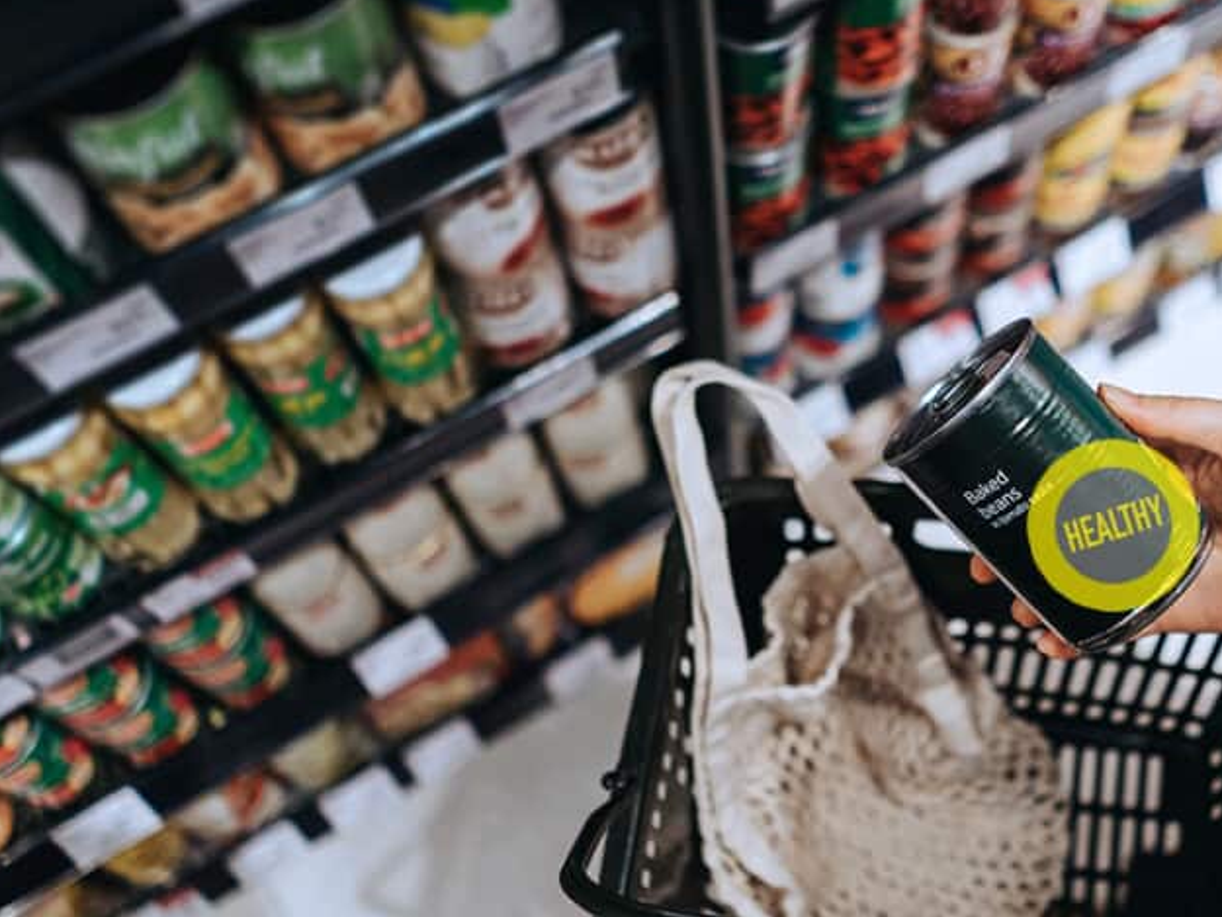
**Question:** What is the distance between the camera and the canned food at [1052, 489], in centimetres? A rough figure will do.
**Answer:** 68

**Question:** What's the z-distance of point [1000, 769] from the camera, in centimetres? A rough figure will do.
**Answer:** 92

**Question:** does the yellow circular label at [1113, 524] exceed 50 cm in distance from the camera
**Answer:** Yep.

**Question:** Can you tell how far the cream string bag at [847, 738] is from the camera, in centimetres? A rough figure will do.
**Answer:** 90

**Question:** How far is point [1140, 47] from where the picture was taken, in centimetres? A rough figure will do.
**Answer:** 104

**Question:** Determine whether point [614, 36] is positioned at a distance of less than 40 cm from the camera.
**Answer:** Nope.

